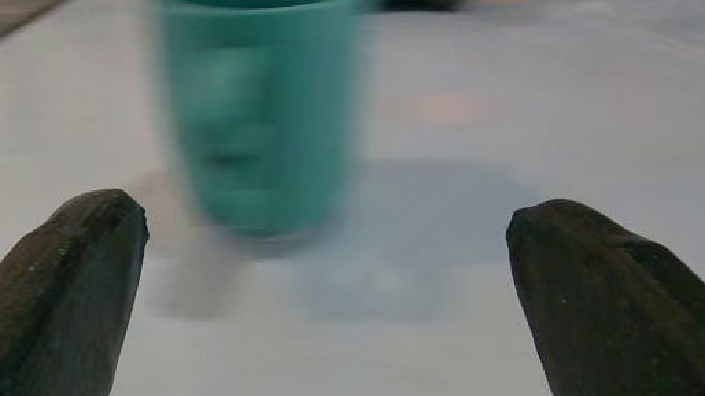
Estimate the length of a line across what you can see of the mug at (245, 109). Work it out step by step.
Actual span ≈ 6.7 cm
Opposite edges: (166, 109), (355, 109)
Apparent span = 355 - 166 = 189 px
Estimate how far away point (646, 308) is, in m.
0.065
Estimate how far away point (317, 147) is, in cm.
19.2
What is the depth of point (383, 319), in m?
0.188
